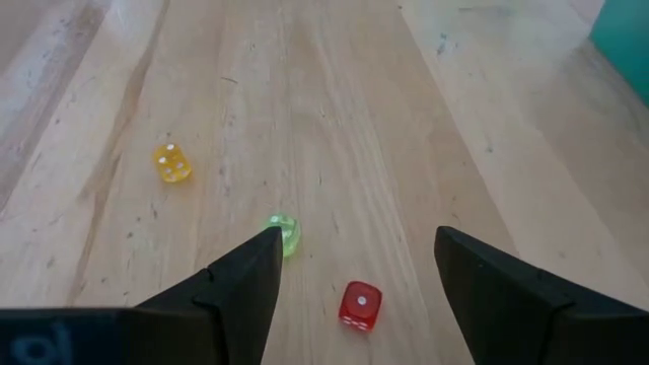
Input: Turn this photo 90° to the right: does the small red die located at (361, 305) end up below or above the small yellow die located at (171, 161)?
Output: Below
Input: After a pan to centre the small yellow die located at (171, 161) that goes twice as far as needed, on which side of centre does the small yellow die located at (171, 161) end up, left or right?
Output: Right
